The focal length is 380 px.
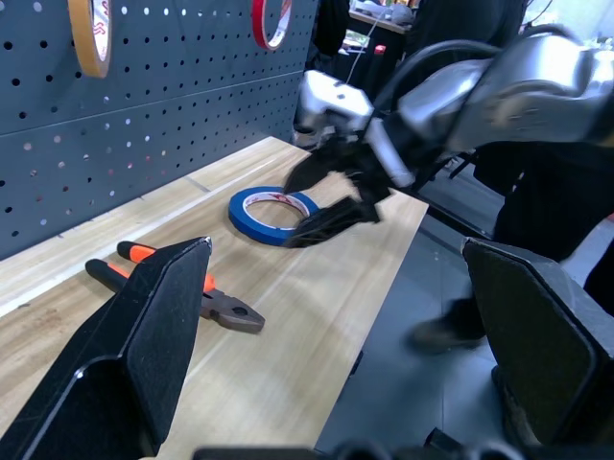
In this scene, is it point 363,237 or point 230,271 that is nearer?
point 230,271

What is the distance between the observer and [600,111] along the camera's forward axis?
24.0 cm

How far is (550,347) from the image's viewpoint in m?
0.068

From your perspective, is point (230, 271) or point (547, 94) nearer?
point (547, 94)

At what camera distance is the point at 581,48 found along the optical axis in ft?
0.788

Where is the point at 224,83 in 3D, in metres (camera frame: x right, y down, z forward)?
(-0.104, -0.186, 0.476)

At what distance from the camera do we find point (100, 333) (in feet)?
0.208

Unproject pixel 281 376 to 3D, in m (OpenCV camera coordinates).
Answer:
(-0.019, 0.110, 0.286)

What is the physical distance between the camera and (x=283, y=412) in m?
0.263

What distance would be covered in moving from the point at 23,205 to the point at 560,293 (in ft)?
1.210

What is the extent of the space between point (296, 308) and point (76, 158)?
9.33 inches

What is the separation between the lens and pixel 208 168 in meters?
0.512

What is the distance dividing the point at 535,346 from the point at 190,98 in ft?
1.432

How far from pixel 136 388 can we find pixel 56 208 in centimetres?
33.8

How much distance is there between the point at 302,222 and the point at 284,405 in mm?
174

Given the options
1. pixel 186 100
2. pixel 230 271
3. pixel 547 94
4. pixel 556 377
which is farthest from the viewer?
pixel 186 100

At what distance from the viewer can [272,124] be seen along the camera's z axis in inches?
25.10

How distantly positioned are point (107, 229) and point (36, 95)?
13.5cm

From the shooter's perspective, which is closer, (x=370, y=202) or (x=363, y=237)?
(x=370, y=202)

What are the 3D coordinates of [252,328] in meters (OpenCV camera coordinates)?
(-0.044, 0.080, 0.310)

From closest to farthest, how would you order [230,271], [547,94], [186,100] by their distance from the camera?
[547,94]
[230,271]
[186,100]

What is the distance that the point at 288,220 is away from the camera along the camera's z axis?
0.457 metres

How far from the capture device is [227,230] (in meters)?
0.415
